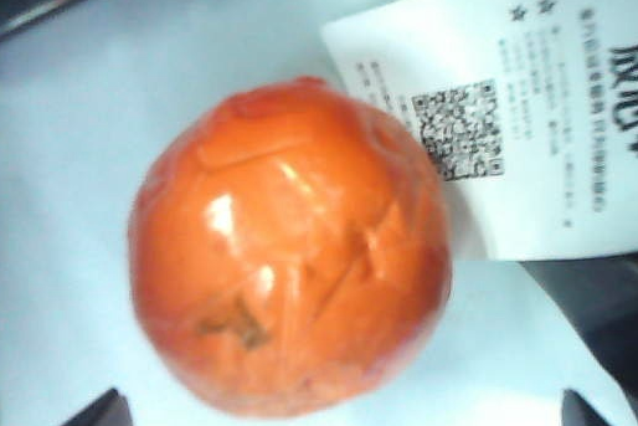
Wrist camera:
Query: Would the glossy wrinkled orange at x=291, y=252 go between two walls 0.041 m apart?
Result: No
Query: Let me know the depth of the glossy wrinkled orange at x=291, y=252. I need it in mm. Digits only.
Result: 105
